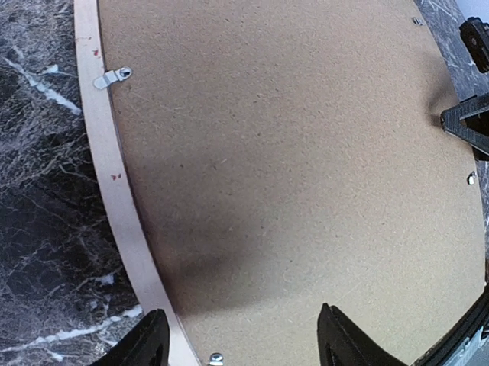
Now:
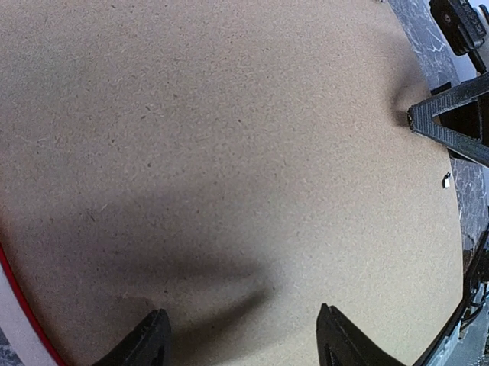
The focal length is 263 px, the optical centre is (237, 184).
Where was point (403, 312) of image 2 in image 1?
[427, 286]
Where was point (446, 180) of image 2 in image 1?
[471, 178]
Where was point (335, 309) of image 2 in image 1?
on the gripper
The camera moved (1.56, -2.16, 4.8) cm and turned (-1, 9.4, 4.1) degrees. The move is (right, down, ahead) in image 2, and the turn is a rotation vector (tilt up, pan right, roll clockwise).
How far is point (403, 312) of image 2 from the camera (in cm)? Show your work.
Same point in image 1: (427, 286)
Lens distortion: too large to triangulate
Estimated depth: about 15.3 cm
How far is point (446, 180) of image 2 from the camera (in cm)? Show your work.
Same point in image 1: (471, 178)
Lens distortion: too large to triangulate
Estimated depth: about 17.5 cm
